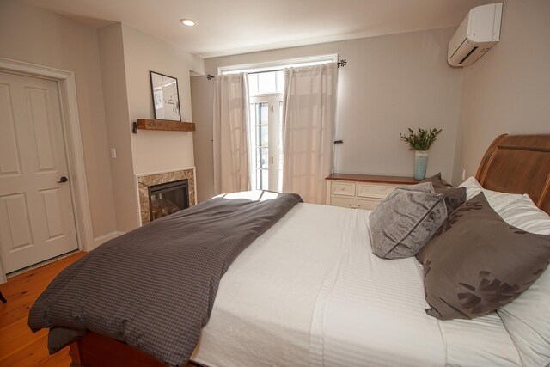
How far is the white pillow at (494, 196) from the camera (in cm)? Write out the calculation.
Edge pixels: (457, 186), (522, 195)
True span ≈ 32.4 cm
Span in pixels = √((522 - 457)² + (195 - 186)²) = 66 px
Focal length ≈ 250 px
Depth = focal length × true span / span in pixels = 250 × 32.4 / 66 = 122.7 cm
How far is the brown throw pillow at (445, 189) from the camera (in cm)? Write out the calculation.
Edge pixels: (434, 175), (460, 205)
True span ≈ 21.3 cm
Span in pixels = √((460 - 434)² + (205 - 175)²) = 40 px
Depth = focal length × true span / span in pixels = 250 × 21.3 / 40 = 133.1 cm
